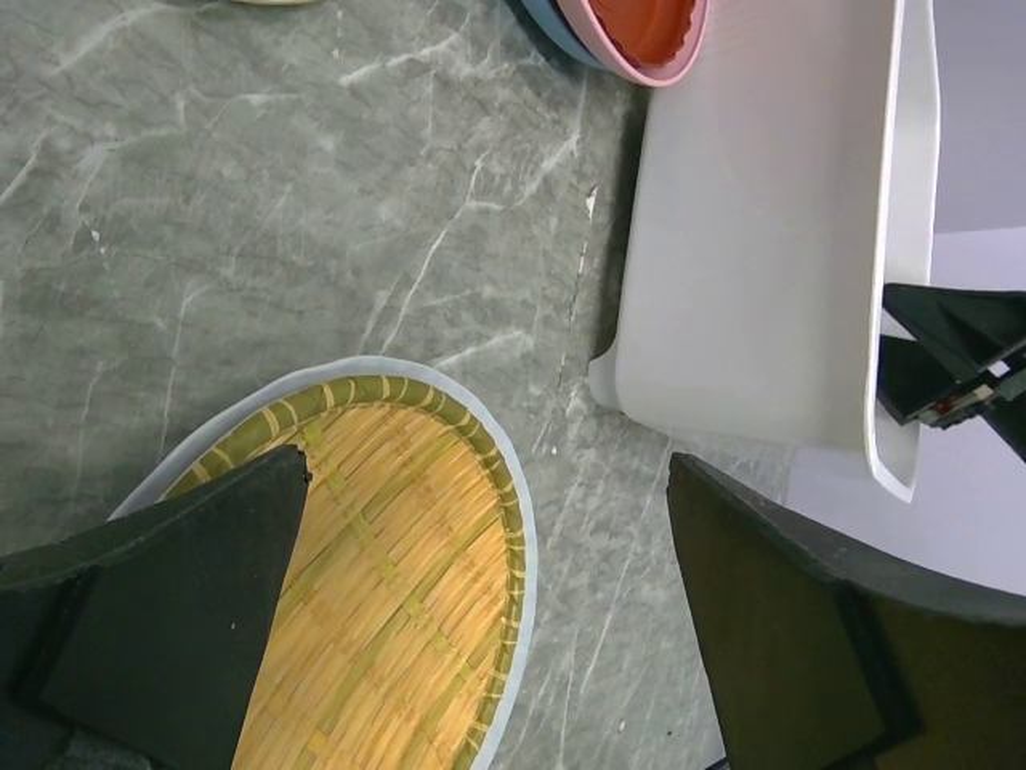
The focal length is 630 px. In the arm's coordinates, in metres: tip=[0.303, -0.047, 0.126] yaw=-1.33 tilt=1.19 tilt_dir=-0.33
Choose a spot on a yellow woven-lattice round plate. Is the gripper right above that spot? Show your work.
Yellow woven-lattice round plate: pixel (390, 669)
Spot straight below the gripper: (317, 447)
Error right in the picture ≈ 0.044 m
Error up in the picture ≈ -0.085 m
Picture right, in the arm's axes = (cos(yaw), sin(yaw)) = (cos(-1.33), sin(-1.33)) = (0.238, -0.971)
Picture up, in the arm's axes = (-sin(yaw), cos(yaw)) = (0.971, 0.238)
Move = error right × picture right + error up × picture up = 0.044 × (0.238, -0.971) + (-0.085) × (0.971, 0.238) = (-0.072, -0.063) m
Goal = tip + move = (0.303, -0.047) + (-0.072, -0.063) = (0.231, -0.110) m
Distance to move = √((-0.072)² + (-0.063)²) = 0.096 m
Lined up (within 0.02 m)? 0.096 ≥ 0.02, so no
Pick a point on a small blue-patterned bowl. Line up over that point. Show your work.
Small blue-patterned bowl: pixel (568, 39)
Spot straight below the gripper: (317, 447)
Error right in the picture ≈ 0.164 m
Error up in the picture ≈ 0.208 m
Picture right, in the arm's axes = (cos(yaw), sin(yaw)) = (cos(-1.33), sin(-1.33)) = (0.238, -0.971)
Picture up, in the arm's axes = (-sin(yaw), cos(yaw)) = (0.971, 0.238)
Move = error right × picture right + error up × picture up = 0.164 × (0.238, -0.971) + 0.208 × (0.971, 0.238) = (0.241, -0.110) m
Goal = tip + move = (0.303, -0.047) + (0.241, -0.110) = (0.544, -0.157) m
Distance to move = √(0.241² + (-0.110)²) = 0.265 m
Lined up before the move (within 0.02 m)? 0.265 ≥ 0.02, so no
